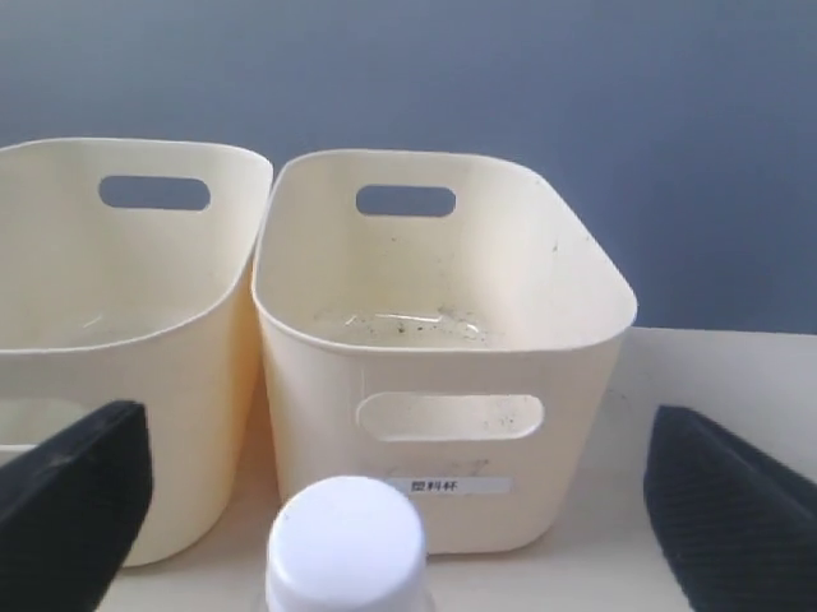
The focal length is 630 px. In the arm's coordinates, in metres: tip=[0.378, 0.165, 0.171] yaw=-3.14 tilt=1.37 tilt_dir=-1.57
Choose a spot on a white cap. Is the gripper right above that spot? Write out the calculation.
White cap: pixel (346, 542)
Where the gripper would land: (391, 588)
Error right in the image: about -0.011 m
Error up in the image: about 0.011 m
Image right, in the arm's axes = (cos(yaw), sin(yaw)) = (cos(-3.14), sin(-3.14)) = (-1.000, -0.002)
Image up, in the arm's axes = (-sin(yaw), cos(yaw)) = (0.002, -1.000)
Move = error right * image right + error up * image up = -0.011 * (-1.000, -0.002) + 0.011 * (0.002, -1.000) = (0.011, -0.011) m
New position = tip + move = (0.378, 0.165) + (0.011, -0.011) = (0.389, 0.154) m
Distance to move = sqrt(0.011^2 + (-0.011)^2) = 0.016 m
Lined up (within 0.02 m)? 0.016 < 0.02, so yes
